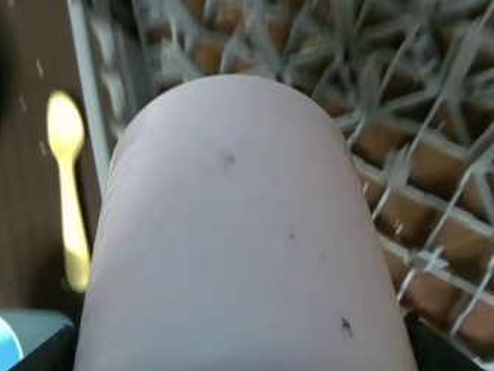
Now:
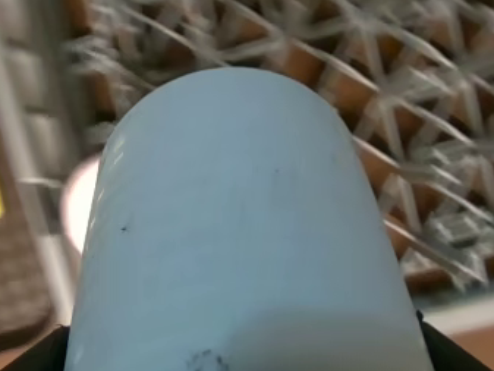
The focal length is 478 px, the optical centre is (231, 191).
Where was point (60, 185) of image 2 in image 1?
hidden
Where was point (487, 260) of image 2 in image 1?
out of view
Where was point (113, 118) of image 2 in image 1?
hidden
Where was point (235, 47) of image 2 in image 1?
hidden
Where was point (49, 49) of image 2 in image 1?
hidden
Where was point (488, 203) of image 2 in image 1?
out of view
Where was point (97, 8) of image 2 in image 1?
hidden
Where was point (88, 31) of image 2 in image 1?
hidden
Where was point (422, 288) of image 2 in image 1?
out of view
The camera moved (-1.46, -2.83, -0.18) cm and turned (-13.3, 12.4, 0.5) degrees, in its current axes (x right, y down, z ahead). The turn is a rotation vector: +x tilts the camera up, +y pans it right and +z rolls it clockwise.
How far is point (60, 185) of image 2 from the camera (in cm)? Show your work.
Match in image 1: hidden, so can't triangulate
Depth by eye ≈ 27.9 cm
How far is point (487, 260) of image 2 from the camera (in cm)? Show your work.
Match in image 1: out of view, so can't triangulate
Depth by eye ≈ 32.9 cm
